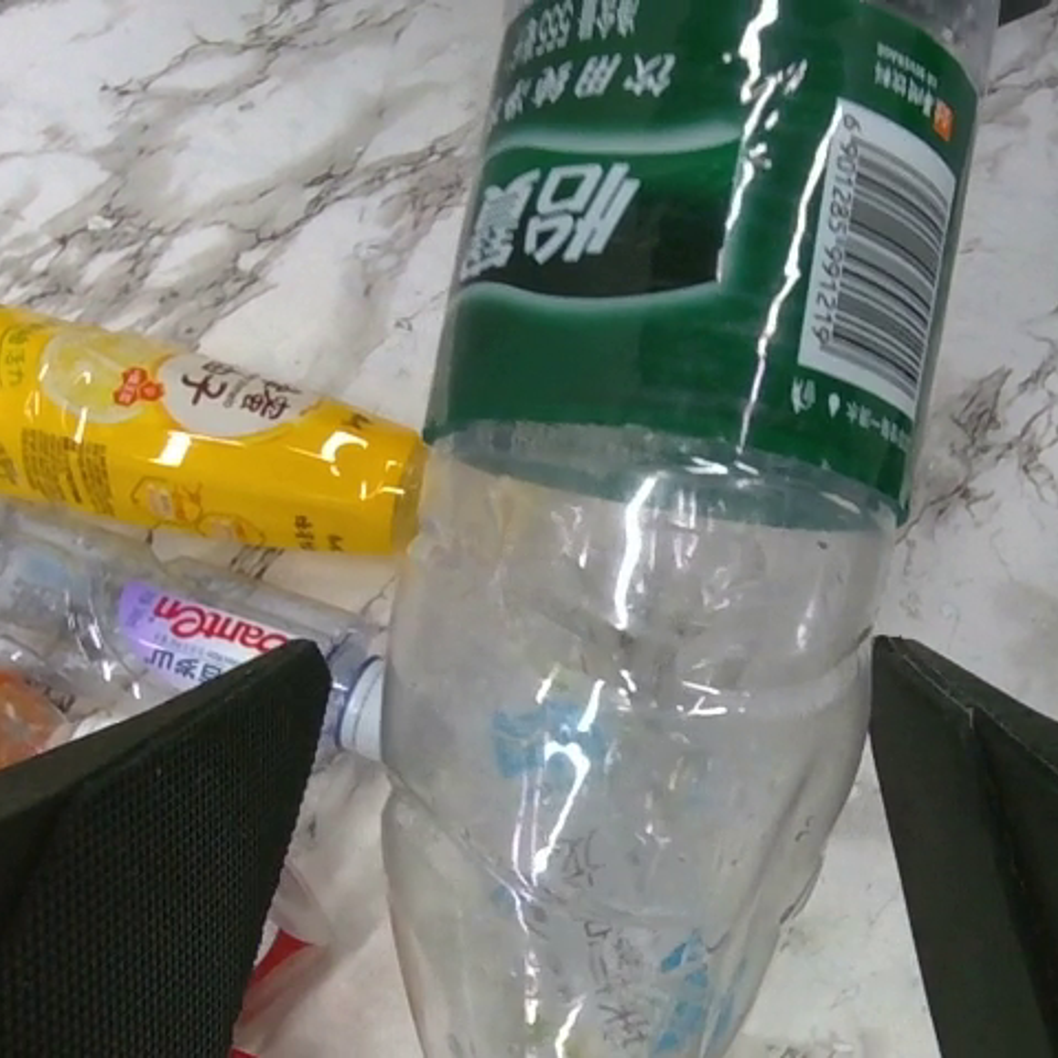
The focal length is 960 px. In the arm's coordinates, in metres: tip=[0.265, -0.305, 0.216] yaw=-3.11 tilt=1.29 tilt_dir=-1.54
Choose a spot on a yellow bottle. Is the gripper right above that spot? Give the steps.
Yellow bottle: at (49, 408)
Going straight down, the gripper lands at: (592, 660)
Offset right in the image ≈ -0.186 m
Offset up in the image ≈ 0.127 m
Image right, in the arm's axes = (cos(yaw), sin(yaw)) = (cos(-3.11), sin(-3.11)) = (-1.000, -0.032)
Image up, in the arm's axes = (-sin(yaw), cos(yaw)) = (0.032, -1.000)
Move = offset right × image right + offset up × image up = -0.186 × (-1.000, -0.032) + 0.127 × (0.032, -1.000) = (0.190, -0.121) m
Target = tip + move = (0.265, -0.305) + (0.190, -0.121) = (0.455, -0.426) m
Distance to move = √(0.190² + (-0.121)²) = 0.225 m
Lined up (within 0.02 m)? 0.225 ≥ 0.02, so no
